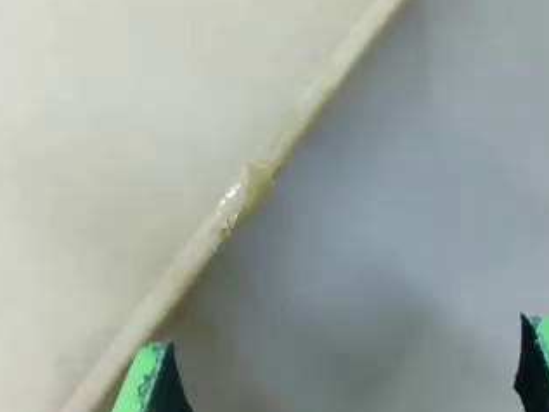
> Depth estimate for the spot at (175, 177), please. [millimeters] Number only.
141
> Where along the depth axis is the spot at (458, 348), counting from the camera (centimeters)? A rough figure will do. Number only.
25
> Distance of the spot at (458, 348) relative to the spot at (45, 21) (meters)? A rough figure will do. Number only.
0.20
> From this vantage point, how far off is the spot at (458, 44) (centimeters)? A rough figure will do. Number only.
26
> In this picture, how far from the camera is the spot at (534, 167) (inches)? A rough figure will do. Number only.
10
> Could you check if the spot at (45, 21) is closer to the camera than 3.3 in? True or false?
False.
